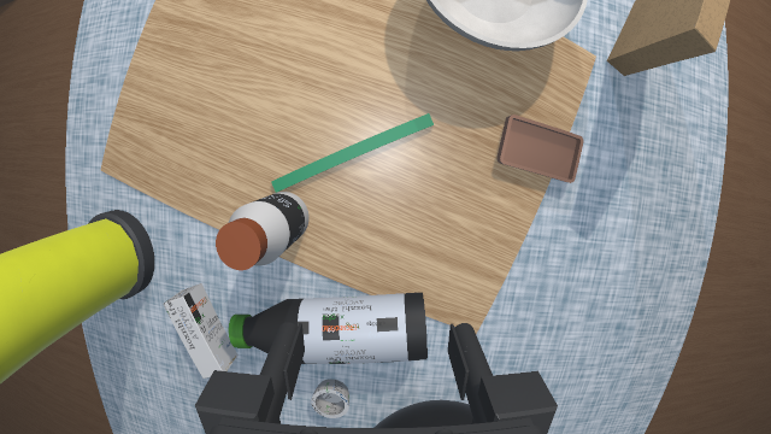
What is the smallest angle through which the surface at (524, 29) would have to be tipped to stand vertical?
54°
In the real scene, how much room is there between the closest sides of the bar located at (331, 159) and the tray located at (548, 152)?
57 millimetres
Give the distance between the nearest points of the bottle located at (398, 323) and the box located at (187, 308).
27 millimetres
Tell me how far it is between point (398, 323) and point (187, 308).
183 millimetres
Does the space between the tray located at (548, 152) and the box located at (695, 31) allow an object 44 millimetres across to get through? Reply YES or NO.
YES
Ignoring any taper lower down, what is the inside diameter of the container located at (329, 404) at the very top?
28 millimetres
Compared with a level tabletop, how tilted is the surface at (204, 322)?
89°
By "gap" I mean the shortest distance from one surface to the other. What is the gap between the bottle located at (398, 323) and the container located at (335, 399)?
39 millimetres
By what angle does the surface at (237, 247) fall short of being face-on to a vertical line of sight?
0°
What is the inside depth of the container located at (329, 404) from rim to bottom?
18 millimetres
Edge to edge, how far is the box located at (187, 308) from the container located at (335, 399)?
83 millimetres
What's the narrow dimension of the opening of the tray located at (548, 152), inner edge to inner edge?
35 millimetres
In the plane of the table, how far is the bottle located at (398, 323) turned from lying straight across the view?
5°
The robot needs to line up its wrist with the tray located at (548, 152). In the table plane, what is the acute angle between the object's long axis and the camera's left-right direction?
13°
